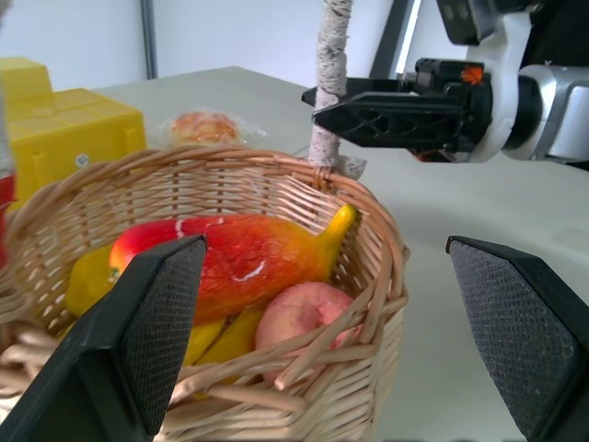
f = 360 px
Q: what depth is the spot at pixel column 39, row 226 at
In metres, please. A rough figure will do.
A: The camera is 0.19 metres from the spot at pixel column 39, row 226.
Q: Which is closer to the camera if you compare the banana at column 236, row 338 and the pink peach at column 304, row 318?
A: The nearer one is the pink peach.
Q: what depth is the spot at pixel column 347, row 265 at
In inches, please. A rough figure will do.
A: The spot at pixel column 347, row 265 sits about 9 inches away.
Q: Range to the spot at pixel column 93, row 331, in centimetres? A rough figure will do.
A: The depth is 6 centimetres.
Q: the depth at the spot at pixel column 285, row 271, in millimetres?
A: Approximately 191 millimetres.
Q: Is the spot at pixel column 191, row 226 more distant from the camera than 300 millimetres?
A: No.
